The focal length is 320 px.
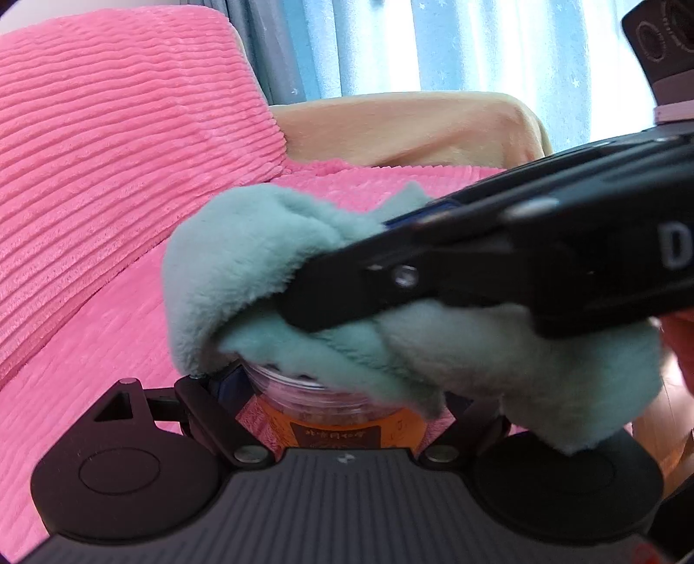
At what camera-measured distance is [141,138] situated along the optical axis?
36.1cm

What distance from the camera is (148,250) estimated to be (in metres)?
0.405

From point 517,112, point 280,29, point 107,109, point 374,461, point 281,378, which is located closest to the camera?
point 374,461

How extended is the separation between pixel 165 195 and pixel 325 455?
468mm

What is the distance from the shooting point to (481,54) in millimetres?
563

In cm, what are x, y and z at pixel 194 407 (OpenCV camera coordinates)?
(-4.2, 3.4, 7.8)

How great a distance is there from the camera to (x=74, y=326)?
0.274 meters

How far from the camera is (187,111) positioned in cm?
43.4

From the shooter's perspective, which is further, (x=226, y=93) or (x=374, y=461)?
(x=226, y=93)

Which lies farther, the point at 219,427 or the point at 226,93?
the point at 226,93

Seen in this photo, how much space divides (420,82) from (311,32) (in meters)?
0.315

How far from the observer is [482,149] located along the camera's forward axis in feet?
1.843

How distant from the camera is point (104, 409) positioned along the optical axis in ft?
0.230

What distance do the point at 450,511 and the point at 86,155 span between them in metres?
0.466

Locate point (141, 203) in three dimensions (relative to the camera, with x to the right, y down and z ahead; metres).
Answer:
(-0.283, -0.113, 0.373)

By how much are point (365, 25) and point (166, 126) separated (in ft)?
1.702

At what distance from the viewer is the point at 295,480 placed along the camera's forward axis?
0.054 m

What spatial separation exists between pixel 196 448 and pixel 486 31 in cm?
84.9

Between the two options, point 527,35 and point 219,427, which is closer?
point 219,427

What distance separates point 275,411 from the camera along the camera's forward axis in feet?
0.359

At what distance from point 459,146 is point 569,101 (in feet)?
1.113

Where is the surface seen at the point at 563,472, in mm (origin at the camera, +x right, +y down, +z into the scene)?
(44, 38, 47)

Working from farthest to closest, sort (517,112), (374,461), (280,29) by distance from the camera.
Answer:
1. (280,29)
2. (517,112)
3. (374,461)
